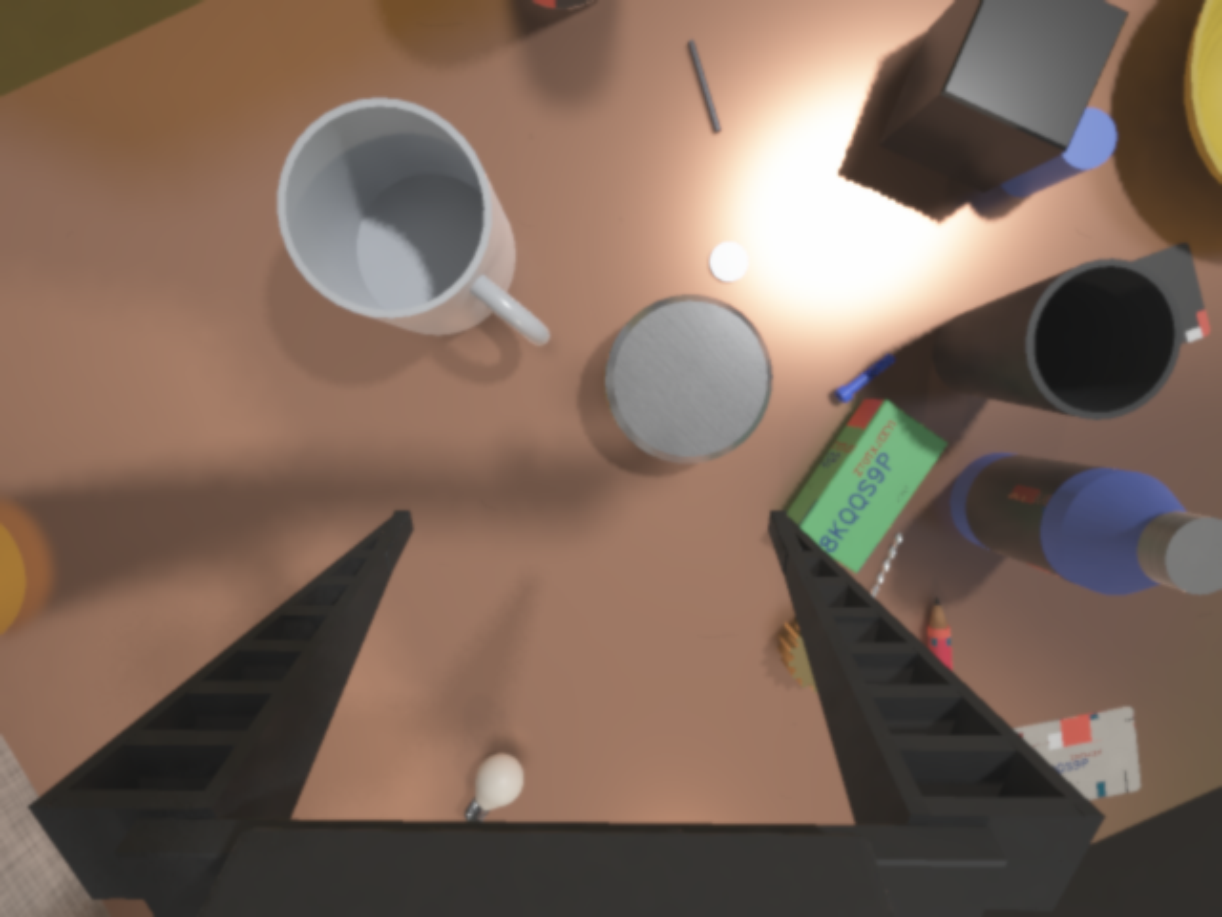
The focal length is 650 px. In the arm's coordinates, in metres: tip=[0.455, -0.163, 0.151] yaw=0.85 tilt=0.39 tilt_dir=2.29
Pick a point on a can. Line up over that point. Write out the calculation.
Can: at (688, 379)
Spot straight below the gripper: (589, 457)
Offset right in the image ≈ 0.050 m
Offset up in the image ≈ 0.043 m
Image right, in the arm's axes = (cos(yaw), sin(yaw)) = (cos(0.85), sin(0.85)) = (0.660, 0.751)
Image up, in the arm's axes = (-sin(yaw), cos(yaw)) = (-0.751, 0.660)
Move = offset right × image right + offset up × image up = 0.050 × (0.660, 0.751) + 0.043 × (-0.751, 0.660) = (0.001, 0.066) m
Target = tip + move = (0.455, -0.163) + (0.001, 0.066) = (0.456, -0.097) m
Distance to move = √(0.001² + 0.066²) = 0.066 m
Lined up before the move (within 0.02 m)? 0.066 ≥ 0.02, so no
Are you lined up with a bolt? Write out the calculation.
Bolt: at (863, 379)
Spot straight below the gripper: (589, 457)
Offset right in the image ≈ 0.151 m
Offset up in the image ≈ 0.042 m
Image right, in the arm's axes = (cos(yaw), sin(yaw)) = (cos(0.85), sin(0.85)) = (0.660, 0.751)
Image up, in the arm's axes = (-sin(yaw), cos(yaw)) = (-0.751, 0.660)
Move = offset right × image right + offset up × image up = 0.151 × (0.660, 0.751) + 0.042 × (-0.751, 0.660) = (0.068, 0.141) m
Target = tip + move = (0.455, -0.163) + (0.068, 0.141) = (0.523, -0.022) m
Distance to move = √(0.068² + 0.141²) = 0.157 m
Lined up (within 0.02 m)? 0.157 ≥ 0.02, so no
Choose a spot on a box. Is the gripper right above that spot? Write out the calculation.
Box: at (865, 480)
Spot straight below the gripper: (589, 457)
Offset right in the image ≈ 0.145 m
Offset up in the image ≈ -0.010 m
Image right, in the arm's axes = (cos(yaw), sin(yaw)) = (cos(0.85), sin(0.85)) = (0.660, 0.751)
Image up, in the arm's axes = (-sin(yaw), cos(yaw)) = (-0.751, 0.660)
Move = offset right × image right + offset up × image up = 0.145 × (0.660, 0.751) + (-0.010) × (-0.751, 0.660) = (0.103, 0.102) m
Target = tip + move = (0.455, -0.163) + (0.103, 0.102) = (0.558, -0.061) m
Distance to move = √(0.103² + 0.102²) = 0.145 m
Lined up (within 0.02 m)? 0.145 ≥ 0.02, so no
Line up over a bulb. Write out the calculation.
Bulb: at (495, 786)
Spot straight below the gripper: (589, 457)
Offset right in the image ≈ -0.052 m
Offset up in the image ≈ -0.176 m
Image right, in the arm's axes = (cos(yaw), sin(yaw)) = (cos(0.85), sin(0.85)) = (0.660, 0.751)
Image up, in the arm's axes = (-sin(yaw), cos(yaw)) = (-0.751, 0.660)
Move = offset right × image right + offset up × image up = -0.052 × (0.660, 0.751) + (-0.176) × (-0.751, 0.660) = (0.098, -0.155) m
Target = tip + move = (0.455, -0.163) + (0.098, -0.155) = (0.553, -0.318) m
Distance to move = √(0.098² + (-0.155)²) = 0.183 m
Lined up before the move (within 0.02 m)? 0.183 ≥ 0.02, so no
